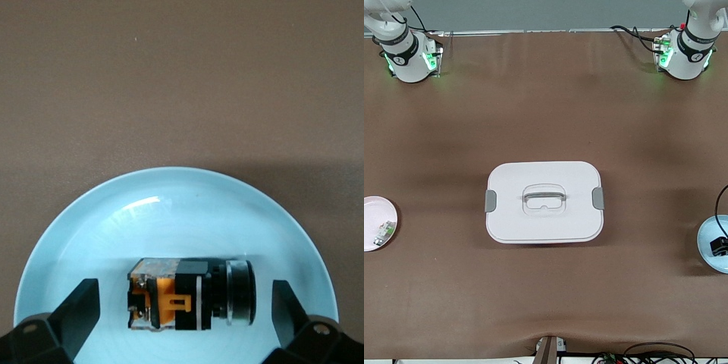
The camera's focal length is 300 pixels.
Q: Side offset from my fingertips to the light blue plate at pixel column 170, row 205?
A: left by 0.4 inches
Q: In the image from the wrist camera, what shift lines the gripper up on the orange switch at pixel column 186, row 296?
A: right by 0.0 inches; up by 0.3 inches
Q: How far does the TCP still need to travel forward to reach the level of the light blue plate at pixel column 170, row 205?
A: 0.6 inches
Q: How big a vertical shift, in the tool frame, aims the gripper at the light blue plate at pixel column 170, row 205?
Options: up by 1.9 inches | down by 1.9 inches
A: up by 1.9 inches
